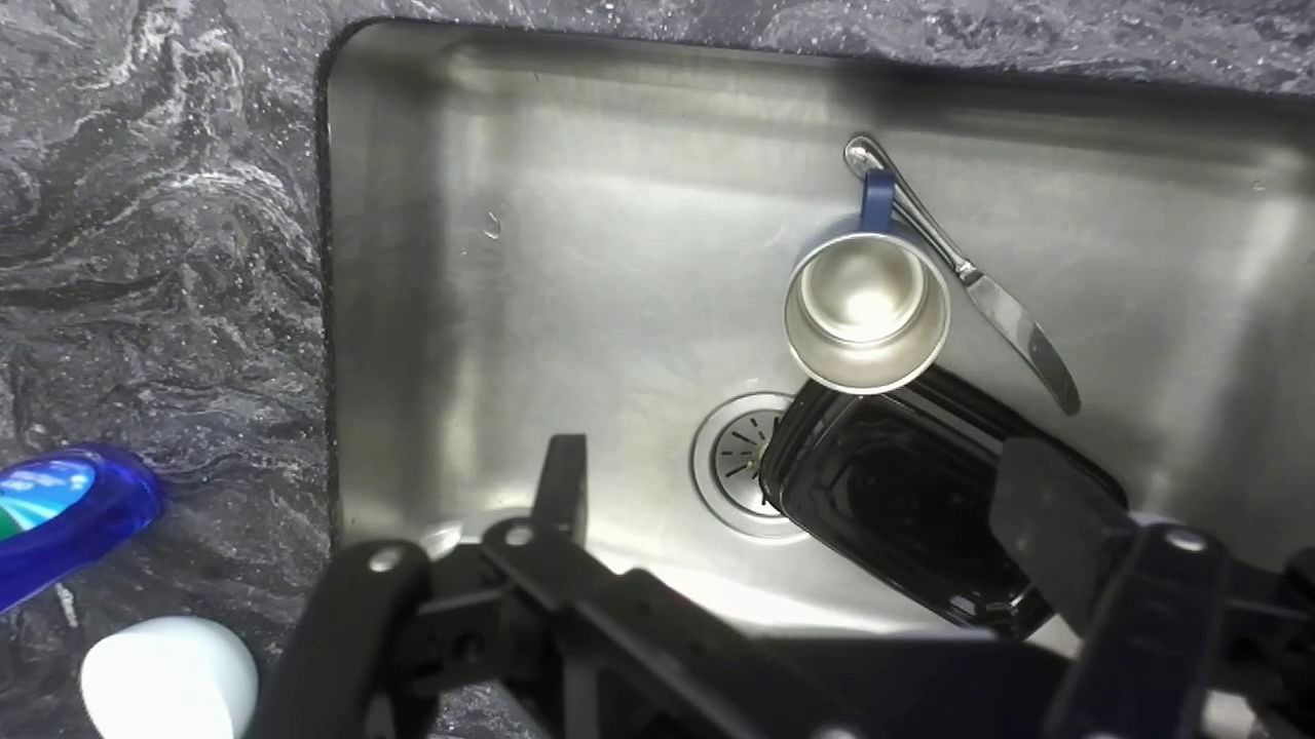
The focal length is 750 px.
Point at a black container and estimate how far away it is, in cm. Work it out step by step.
Pixel: (878, 460)
Edge pixels: (879, 577), (994, 399)
Size in the image = √((994 - 879)² + (577 - 399)²) = 212 px
Real size ≈ 13.8 cm
Distance = focal length · real size / size in the image = 750 · 13.8 / 212 = 48.8 cm
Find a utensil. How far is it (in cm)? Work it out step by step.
Pixel: (998, 304)
Edge pixels: (850, 139), (1080, 400)
Size in the image = √((1080 - 850)² + (400 - 139)²) = 348 px
Real size ≈ 22.2 cm
Distance = focal length · real size / size in the image = 750 · 22.2 / 348 = 47.8 cm
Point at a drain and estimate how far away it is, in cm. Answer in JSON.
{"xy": [733, 437], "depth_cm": 55.2}
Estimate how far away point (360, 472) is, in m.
0.53
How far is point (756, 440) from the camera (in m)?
0.55
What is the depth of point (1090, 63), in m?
0.31
